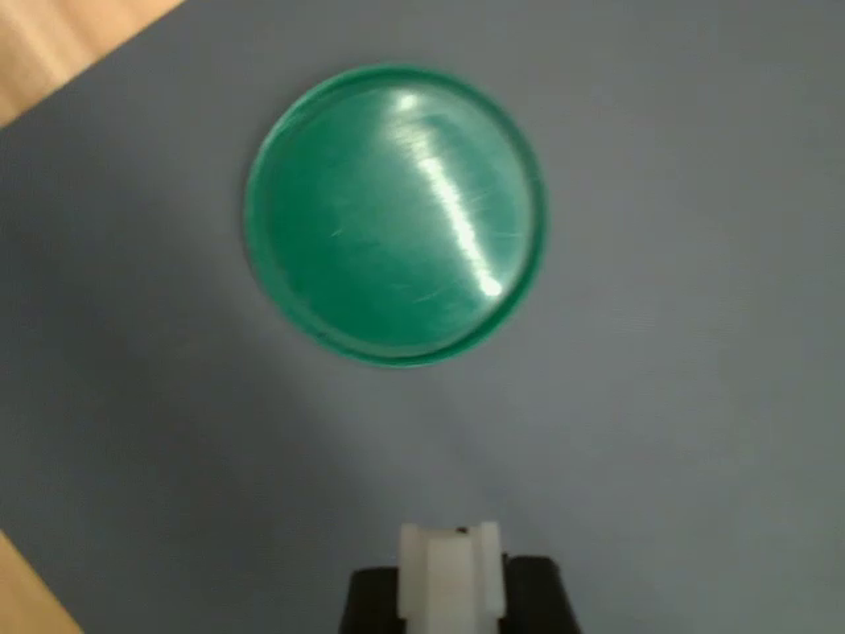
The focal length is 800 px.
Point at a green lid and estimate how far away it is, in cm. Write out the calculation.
Pixel: (392, 215)
Endpoints: (273, 125), (517, 304)
Apparent size = sqrt((517 - 273)^2 + (304 - 125)^2) = 303 px
Real size ≈ 9.0 cm
Distance from the camera = focal length * real size / apparent size = 800 * 9.0 / 303 = 23.8 cm
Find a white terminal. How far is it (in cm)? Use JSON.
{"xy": [452, 571], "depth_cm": 10.6}
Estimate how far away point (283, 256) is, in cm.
24.0
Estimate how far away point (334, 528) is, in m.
0.251
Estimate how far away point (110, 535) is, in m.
0.246
